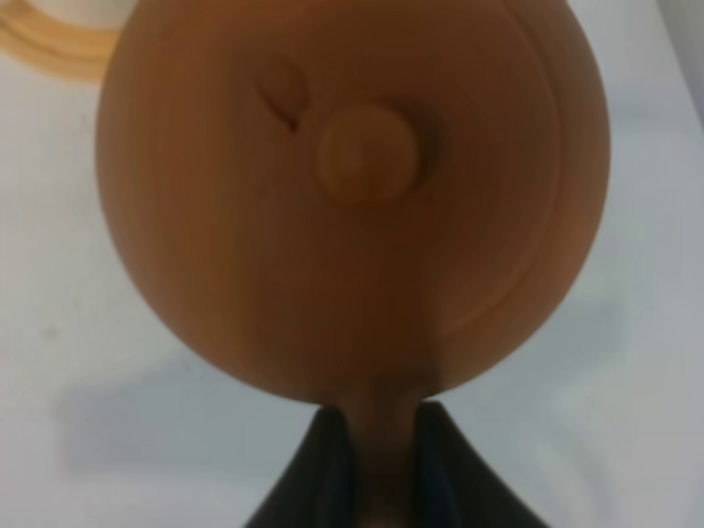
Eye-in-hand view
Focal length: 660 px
Say whether the point at (92, 208) is located less than 0.3m from the camera that shot this.
yes
Kindly provide the distance between the point at (31, 107) and the point at (526, 440). Answer in a sentence.
distance from the point at (31, 107) to the point at (526, 440) is roughly 0.194m
So how far away from us is the point at (223, 387) in this picture? Answer in a sentence.
Relative to the camera, the point at (223, 387) sits at a depth of 0.195m.
Work out how far the point at (526, 440) is from the camera's viewpoint. Answer in a sentence.
From where the picture was taken, the point at (526, 440) is about 0.245m away.
The point at (79, 271) to the point at (223, 387), how far? Answer in a sentence.
A string stretched from the point at (79, 271) to the point at (223, 387) would measure 0.052m.
Quick check: how far is the point at (92, 208) from the point at (80, 101)? Answer in a sentence.
As the crow flies, the point at (92, 208) to the point at (80, 101) is 0.028m.
Estimate depth: the point at (79, 271). Answer in a sentence.
Relative to the camera, the point at (79, 271) sits at a depth of 0.174m.
